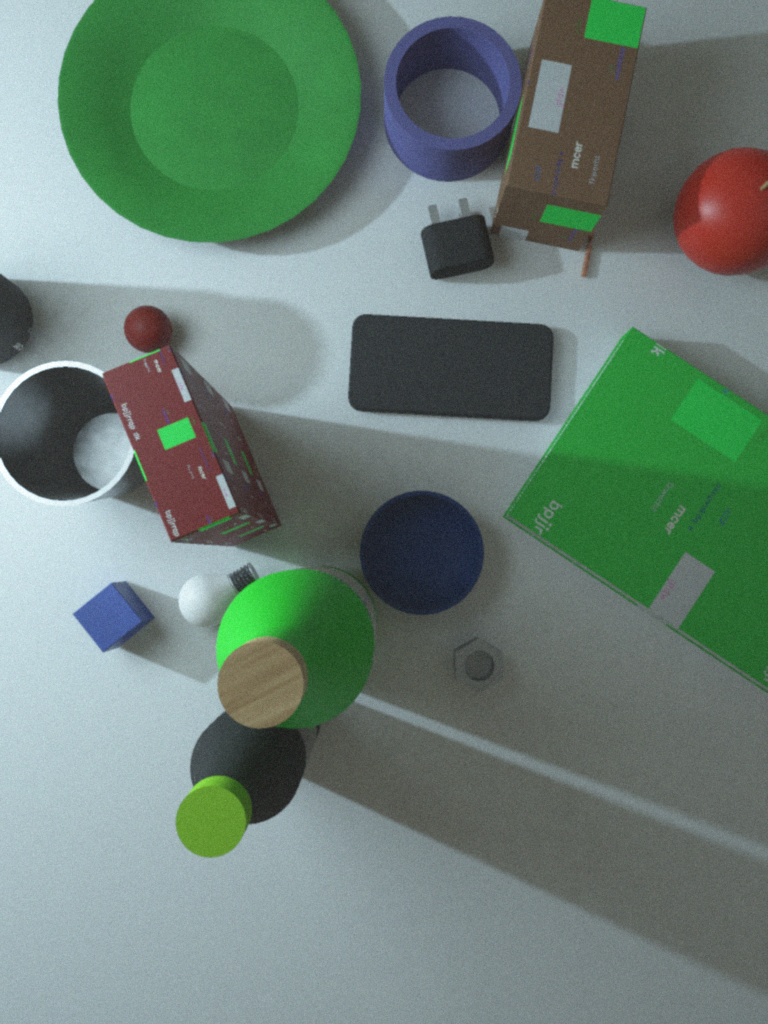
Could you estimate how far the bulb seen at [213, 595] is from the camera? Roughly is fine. approximately 22 inches
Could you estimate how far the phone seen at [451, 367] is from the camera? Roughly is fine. approximately 23 inches
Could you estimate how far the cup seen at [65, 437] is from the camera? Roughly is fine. approximately 23 inches
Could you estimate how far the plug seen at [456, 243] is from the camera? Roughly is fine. approximately 23 inches
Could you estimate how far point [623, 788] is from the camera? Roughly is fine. approximately 23 inches
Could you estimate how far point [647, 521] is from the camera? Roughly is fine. approximately 23 inches
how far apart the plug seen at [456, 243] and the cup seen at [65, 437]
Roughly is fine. approximately 12 inches
